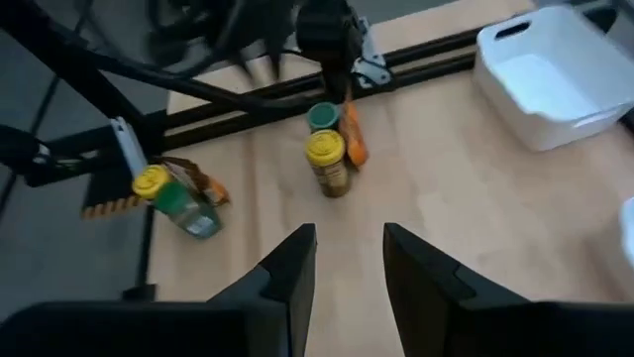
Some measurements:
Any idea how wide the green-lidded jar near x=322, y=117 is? approx. 43 millimetres
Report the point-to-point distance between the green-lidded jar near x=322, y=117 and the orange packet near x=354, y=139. approx. 56 millimetres
